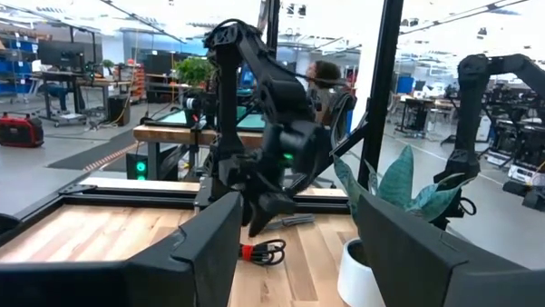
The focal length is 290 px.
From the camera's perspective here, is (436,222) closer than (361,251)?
No

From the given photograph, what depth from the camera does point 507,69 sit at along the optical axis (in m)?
0.643

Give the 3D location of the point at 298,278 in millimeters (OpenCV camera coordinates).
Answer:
(45, 213, 496)

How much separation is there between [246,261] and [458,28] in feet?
17.896

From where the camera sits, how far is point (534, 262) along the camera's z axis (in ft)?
7.441

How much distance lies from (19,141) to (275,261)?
475.0 cm

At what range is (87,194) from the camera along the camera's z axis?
72.5 centimetres

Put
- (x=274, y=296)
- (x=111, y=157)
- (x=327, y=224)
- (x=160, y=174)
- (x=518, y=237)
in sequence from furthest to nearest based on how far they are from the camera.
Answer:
(x=111, y=157)
(x=518, y=237)
(x=160, y=174)
(x=327, y=224)
(x=274, y=296)

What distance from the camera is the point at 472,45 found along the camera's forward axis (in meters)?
4.545

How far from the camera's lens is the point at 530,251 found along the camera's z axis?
95.27 inches

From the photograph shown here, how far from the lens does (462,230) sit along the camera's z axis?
2.718 meters

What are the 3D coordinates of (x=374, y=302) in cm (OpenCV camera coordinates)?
(14.9, 21.6, 41.8)

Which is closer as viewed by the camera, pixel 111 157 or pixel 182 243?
pixel 182 243

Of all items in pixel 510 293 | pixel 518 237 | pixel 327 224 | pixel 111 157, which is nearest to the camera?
pixel 510 293

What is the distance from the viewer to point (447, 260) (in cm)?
6.0

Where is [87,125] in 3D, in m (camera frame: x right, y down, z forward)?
(-3.316, -0.495, 5.322)

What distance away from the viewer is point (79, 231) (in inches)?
23.41

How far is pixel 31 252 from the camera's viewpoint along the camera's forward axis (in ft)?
1.701

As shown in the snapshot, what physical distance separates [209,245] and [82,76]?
6.150 meters

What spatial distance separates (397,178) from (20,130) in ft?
16.044

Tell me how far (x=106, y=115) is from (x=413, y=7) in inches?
217.05

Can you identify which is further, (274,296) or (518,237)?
(518,237)

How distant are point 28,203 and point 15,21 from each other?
4243 mm
